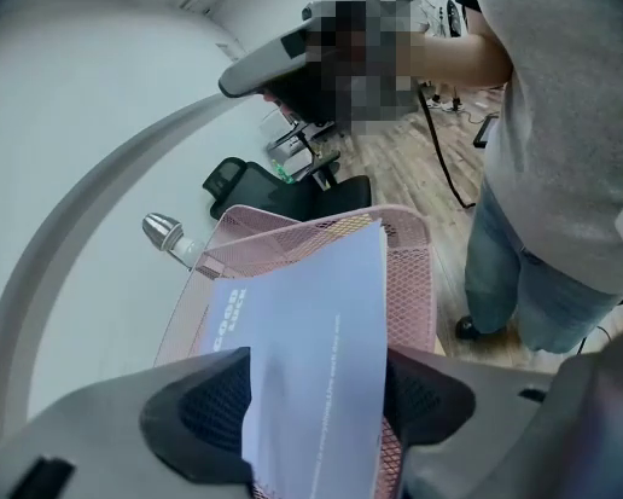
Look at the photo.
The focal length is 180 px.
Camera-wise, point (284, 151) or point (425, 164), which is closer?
Point (425, 164)

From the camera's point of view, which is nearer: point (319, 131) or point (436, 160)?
Point (436, 160)

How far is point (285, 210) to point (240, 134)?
124 centimetres

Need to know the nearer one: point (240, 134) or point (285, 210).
Point (285, 210)

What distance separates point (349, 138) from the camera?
264 centimetres

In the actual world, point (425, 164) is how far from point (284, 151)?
198 centimetres

